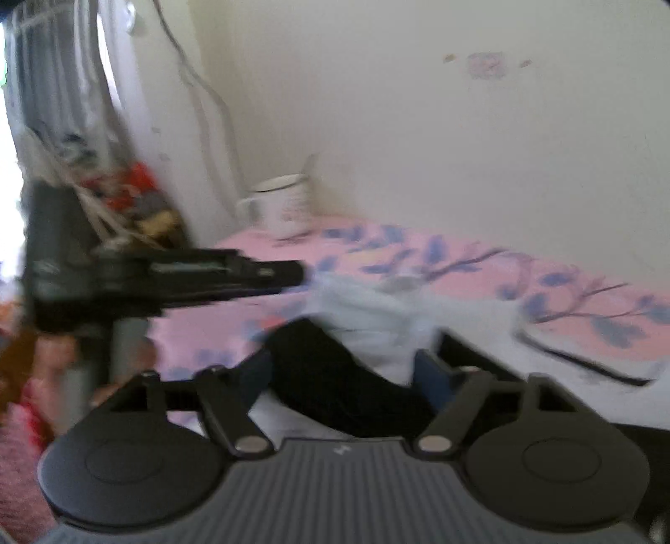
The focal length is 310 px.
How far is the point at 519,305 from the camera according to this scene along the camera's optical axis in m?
0.265

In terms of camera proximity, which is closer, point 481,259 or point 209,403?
point 209,403

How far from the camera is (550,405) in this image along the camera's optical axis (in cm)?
7.1

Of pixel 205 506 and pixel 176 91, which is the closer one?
pixel 205 506

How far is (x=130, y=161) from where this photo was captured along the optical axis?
0.716 m

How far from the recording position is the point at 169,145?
54.3 cm

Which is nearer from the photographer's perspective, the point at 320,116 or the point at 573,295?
the point at 573,295

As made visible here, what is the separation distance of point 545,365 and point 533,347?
2.3 centimetres

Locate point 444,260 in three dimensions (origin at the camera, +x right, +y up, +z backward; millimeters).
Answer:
(115, 26, -348)

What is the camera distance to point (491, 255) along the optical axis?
336 millimetres

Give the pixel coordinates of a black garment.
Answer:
[331,377]

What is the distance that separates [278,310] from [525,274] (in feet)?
0.909

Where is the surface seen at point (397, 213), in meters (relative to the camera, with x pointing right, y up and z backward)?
(0.074, 0.099, -0.430)

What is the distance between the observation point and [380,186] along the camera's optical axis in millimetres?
421

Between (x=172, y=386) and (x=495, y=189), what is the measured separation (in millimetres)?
347

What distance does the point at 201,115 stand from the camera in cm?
56.3

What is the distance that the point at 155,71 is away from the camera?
467 millimetres

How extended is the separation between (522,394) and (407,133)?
1.129ft
